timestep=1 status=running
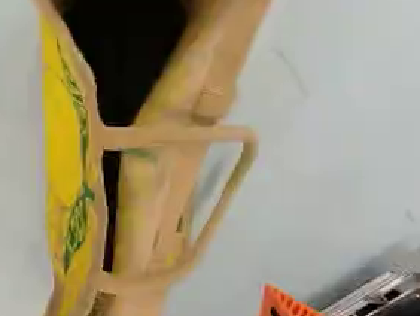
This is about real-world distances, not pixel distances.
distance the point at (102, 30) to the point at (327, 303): 60 centimetres
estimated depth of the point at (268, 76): 59 centimetres
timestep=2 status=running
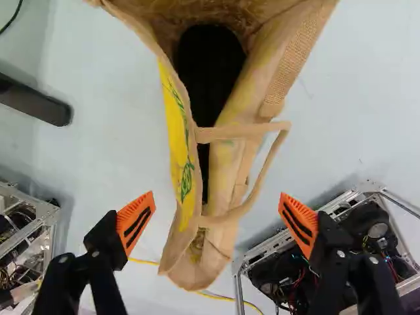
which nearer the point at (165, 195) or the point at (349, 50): the point at (349, 50)
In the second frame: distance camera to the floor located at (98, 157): 49 centimetres
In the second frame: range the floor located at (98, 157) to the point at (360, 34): 79 centimetres
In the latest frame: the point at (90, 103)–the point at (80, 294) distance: 49 centimetres
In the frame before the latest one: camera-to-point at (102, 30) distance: 52 centimetres
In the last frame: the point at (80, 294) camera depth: 10 centimetres
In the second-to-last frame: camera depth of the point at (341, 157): 64 centimetres
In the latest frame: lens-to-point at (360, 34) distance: 37 centimetres
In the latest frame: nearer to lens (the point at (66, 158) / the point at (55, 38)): the point at (55, 38)
